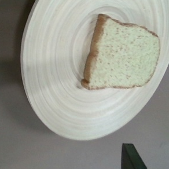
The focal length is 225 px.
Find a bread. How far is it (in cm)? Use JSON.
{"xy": [123, 52], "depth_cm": 37.1}
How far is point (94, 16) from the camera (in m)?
0.339
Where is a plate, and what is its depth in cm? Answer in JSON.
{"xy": [56, 45], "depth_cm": 31.2}
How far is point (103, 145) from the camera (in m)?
0.482
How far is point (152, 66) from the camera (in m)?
0.409
